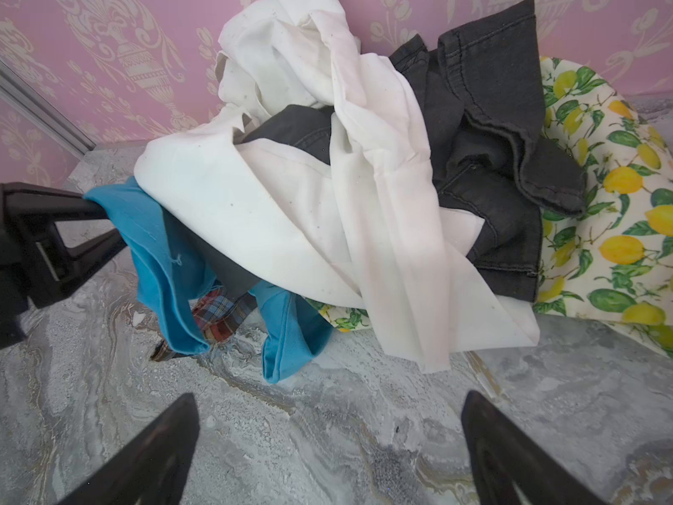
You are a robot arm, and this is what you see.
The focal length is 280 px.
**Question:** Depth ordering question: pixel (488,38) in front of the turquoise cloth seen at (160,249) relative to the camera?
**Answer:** no

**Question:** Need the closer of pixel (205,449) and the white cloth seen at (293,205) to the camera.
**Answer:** the white cloth seen at (293,205)

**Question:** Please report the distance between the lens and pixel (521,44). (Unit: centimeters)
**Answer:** approx. 28.0 centimetres

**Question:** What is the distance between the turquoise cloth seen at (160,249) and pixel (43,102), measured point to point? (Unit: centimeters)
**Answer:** approx. 69.0 centimetres

